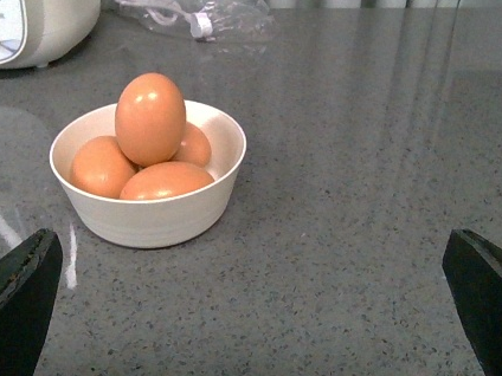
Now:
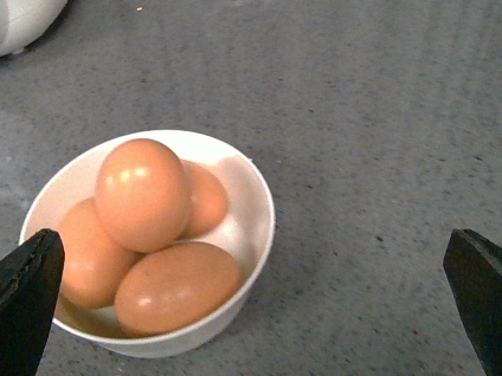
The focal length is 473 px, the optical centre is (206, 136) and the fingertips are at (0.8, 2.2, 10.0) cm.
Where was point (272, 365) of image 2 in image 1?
[238, 260]
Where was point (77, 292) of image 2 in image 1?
[89, 190]
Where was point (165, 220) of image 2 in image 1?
[164, 134]
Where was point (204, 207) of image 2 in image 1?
[191, 152]
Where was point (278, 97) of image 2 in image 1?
[256, 106]
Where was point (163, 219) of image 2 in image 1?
[164, 133]
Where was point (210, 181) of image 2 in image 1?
[198, 134]
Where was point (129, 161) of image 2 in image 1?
[144, 88]
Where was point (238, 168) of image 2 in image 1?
[221, 126]
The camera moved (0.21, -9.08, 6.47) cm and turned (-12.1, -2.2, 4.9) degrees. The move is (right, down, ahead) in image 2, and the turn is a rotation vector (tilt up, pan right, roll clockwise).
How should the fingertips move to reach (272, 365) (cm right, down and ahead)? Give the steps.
Match in image 1: (238, 260)
Lens distortion: small
Corrected for the turn = (238, 260) rotated by (12.1, 2.2, -4.9) degrees = (261, 154)
Shift in y = 154 - 365 = -211 px
Pixels from centre = 154 - 136 = 18 px
Depth = (focal length × move down - pixels from centre × move ahead) / shift = (473 × (-9.08) - 18 × 6.47) / (-211) = (-4294.84 - 116.46) / (-211) = -4411.3 / (-211) = 20.9 cm
Right of the camera = (x - centre x) × depth / focal length = (272 - 206) × 20.9 / 473 = 2.9 cm
Down from the camera = (y - centre y) × depth / focal length = (365 - 136) × 20.9 / 473 = 10.1 cm
From the fingertips = (right, down, depth) - fingertips = (2.9, 10.1, 20.9) - (0.8, 2.2, 10.0) = (2.1, 7.9, 10.9) cm
Between the fingers? no
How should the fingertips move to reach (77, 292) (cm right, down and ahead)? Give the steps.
Match in image 1: (89, 190)
Lens distortion: small
Corrected for the turn = (89, 190) rotated by (12.1, 2.2, -4.9) degrees = (109, 99)
Shift in y = 99 - 292 = -193 px
Pixels from centre = 99 - 136 = -37 px
Depth = (focal length × move down - pixels from centre × move ahead) / shift = (473 × (-9.08) - (-37) × 6.47) / (-193) = (-4294.84 - (-239.39)) / (-193) = -4055.45 / (-193) = 21.0 cm
Right of the camera = (x - centre x) × depth / focal length = (77 - 206) × 21.0 / 473 = -5.7 cm
Down from the camera = (y - centre y) × depth / focal length = (292 - 136) × 21.0 / 473 = 6.9 cm
From the fingertips = (right, down, depth) - fingertips = (-5.7, 6.9, 21.0) - (0.8, 2.2, 10.0) = (-6.5, 4.7, 11.0) cm
Between the fingers? no
